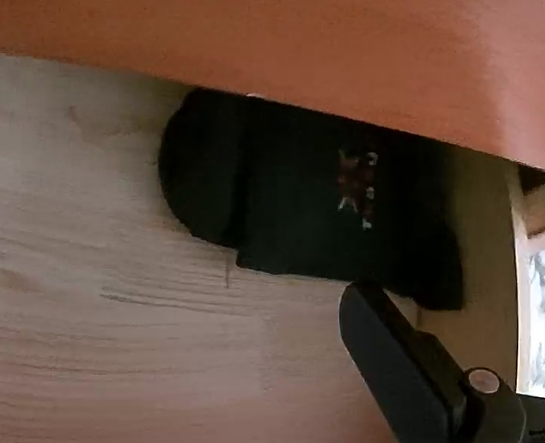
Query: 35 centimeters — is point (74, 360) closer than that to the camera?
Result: Yes
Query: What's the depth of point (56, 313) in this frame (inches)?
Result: 6.4 inches
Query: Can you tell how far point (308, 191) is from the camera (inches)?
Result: 7.7 inches
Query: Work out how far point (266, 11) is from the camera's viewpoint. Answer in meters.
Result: 0.068 meters
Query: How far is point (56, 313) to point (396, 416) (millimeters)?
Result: 128 millimeters
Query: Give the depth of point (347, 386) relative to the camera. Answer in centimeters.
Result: 20.6 centimeters
